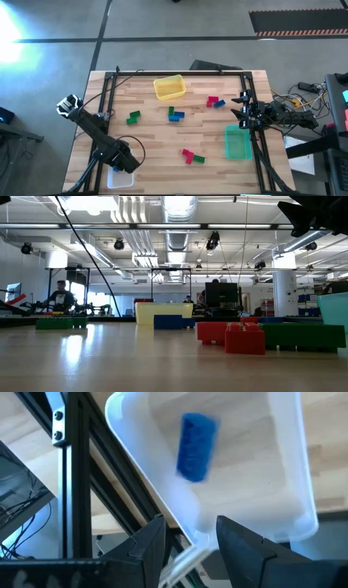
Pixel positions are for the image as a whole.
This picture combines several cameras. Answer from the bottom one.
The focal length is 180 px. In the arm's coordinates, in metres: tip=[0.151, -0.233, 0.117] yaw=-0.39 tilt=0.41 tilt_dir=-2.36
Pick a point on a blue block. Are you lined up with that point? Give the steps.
Blue block: pixel (195, 446)
Spot straight below the gripper: (200, 447)
Gap right in the image ≈ -0.006 m
Gap up in the image ≈ 0.001 m
Image right, in the arm's axes = (cos(yaw), sin(yaw)) = (cos(-0.39), sin(-0.39)) = (0.925, -0.380)
Image up, in the arm's axes = (-sin(yaw), cos(yaw)) = (0.380, 0.925)
Move = gap right · image right + gap up · image up = -0.006 · (0.925, -0.380) + 0.001 · (0.380, 0.925) = (-0.005, 0.003) m
Goal = tip + move = (0.151, -0.233) + (-0.005, 0.003) = (0.146, -0.230) m
Length of the move = √((-0.005)² + 0.003²) = 0.006 m
Lined up (within 0.02 m)? 0.006 < 0.02, so yes
